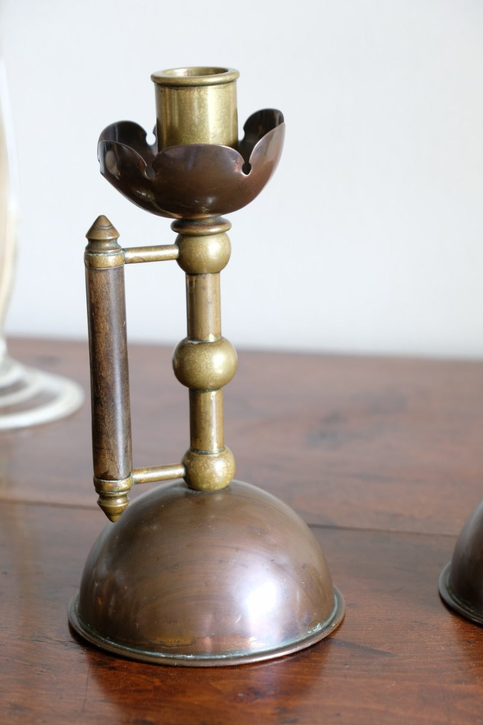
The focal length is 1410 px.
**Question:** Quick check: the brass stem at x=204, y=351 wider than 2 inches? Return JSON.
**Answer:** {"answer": false}

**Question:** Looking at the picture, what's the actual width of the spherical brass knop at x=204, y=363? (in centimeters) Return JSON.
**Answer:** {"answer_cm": 2.2}

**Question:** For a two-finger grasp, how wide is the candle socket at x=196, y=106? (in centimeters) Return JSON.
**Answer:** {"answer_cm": 2.7}

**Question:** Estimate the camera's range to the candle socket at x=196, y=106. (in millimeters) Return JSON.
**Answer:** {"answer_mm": 471}

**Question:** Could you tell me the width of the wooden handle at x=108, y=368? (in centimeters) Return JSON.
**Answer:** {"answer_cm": 1.2}

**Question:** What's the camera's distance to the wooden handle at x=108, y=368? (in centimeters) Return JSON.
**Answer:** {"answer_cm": 48.2}

